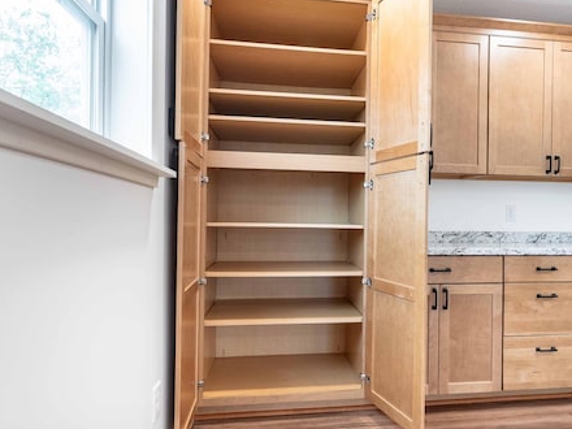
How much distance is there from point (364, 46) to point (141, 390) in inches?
77.7

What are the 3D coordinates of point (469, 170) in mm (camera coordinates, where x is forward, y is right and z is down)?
(2312, 1194, -282)

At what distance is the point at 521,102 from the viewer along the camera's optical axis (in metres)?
2.29

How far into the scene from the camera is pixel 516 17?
8.30 feet

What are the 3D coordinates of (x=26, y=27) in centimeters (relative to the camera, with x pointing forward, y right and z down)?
(90, -56, -41)

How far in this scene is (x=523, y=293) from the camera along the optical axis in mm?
2041

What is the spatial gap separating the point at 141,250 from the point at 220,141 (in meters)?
1.47

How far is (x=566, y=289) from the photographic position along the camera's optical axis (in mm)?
2051

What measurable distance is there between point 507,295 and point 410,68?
139 centimetres

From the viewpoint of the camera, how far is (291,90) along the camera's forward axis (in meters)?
2.63

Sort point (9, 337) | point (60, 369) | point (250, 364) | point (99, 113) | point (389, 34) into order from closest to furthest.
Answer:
1. point (9, 337)
2. point (60, 369)
3. point (99, 113)
4. point (389, 34)
5. point (250, 364)

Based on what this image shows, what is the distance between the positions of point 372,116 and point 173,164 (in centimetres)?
108

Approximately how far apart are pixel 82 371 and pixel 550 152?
107 inches

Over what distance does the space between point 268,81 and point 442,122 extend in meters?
1.17

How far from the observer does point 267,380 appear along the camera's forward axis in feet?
7.08

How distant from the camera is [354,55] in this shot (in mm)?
2064

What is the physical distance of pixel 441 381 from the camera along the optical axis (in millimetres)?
2029

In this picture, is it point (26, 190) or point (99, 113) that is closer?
point (26, 190)

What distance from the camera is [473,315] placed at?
204 centimetres

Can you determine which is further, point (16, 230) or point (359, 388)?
point (359, 388)

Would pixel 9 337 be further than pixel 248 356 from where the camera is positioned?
No

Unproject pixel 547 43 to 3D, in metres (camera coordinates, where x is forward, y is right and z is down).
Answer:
(2.29, 1.72, -1.12)

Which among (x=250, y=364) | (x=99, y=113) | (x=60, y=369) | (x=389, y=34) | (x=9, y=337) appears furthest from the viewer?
(x=250, y=364)
